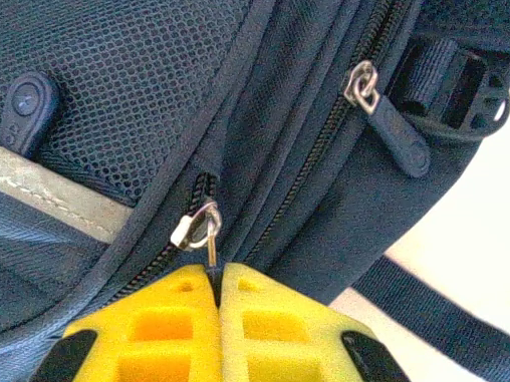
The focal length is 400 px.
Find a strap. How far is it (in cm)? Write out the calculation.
Pixel: (480, 347)
Opposite edges: (437, 348), (461, 309)
Size in the image = √((461 − 437)² + (348 − 309)²) = 46 px
True size ≈ 2.1 cm
Distance from the camera = focal length × true size ÷ size in the image = 400 × 2.1 ÷ 46 = 18.3 cm
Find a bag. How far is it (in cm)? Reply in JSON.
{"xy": [270, 61], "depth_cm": 11.1}
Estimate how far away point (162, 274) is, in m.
0.100
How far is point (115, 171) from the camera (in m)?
0.101
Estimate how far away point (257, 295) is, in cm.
7.5
